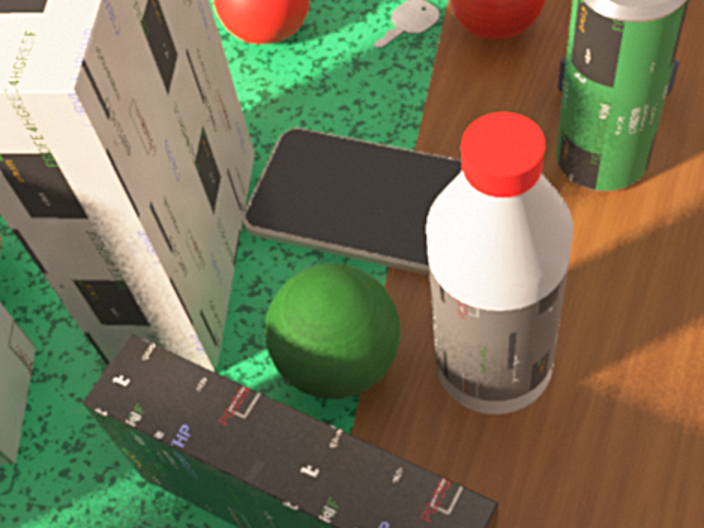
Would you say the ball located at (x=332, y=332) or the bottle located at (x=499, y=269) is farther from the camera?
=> the ball
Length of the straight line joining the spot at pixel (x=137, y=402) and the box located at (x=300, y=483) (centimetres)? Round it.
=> 8 cm
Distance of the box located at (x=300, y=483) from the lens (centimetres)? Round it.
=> 38 cm
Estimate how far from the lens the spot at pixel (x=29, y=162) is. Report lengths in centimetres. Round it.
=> 37 cm
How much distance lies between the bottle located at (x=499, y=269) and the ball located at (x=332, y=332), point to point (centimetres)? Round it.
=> 10 cm
